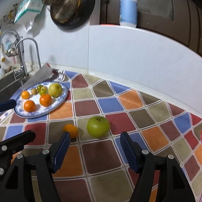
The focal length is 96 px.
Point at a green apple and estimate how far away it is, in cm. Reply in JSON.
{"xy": [98, 126], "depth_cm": 18.7}
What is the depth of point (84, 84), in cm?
38.0
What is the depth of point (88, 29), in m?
0.266
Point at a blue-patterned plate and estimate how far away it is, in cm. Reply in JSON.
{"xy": [62, 99], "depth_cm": 29.5}
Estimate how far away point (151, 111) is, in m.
0.278
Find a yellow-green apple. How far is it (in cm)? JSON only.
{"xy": [55, 90], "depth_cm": 29.4}
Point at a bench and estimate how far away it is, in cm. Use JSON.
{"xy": [109, 105], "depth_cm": 29.8}
